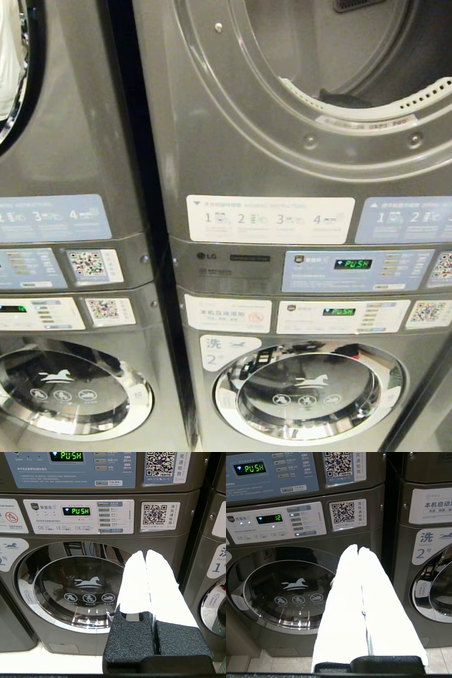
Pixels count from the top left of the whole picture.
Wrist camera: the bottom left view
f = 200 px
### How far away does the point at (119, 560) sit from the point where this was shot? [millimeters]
676mm

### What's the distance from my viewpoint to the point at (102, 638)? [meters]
1.043m

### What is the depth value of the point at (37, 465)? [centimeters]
46.6cm

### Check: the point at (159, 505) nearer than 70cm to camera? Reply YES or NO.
YES

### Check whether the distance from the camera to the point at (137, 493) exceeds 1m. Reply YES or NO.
NO

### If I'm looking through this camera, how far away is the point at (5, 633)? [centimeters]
108.9cm

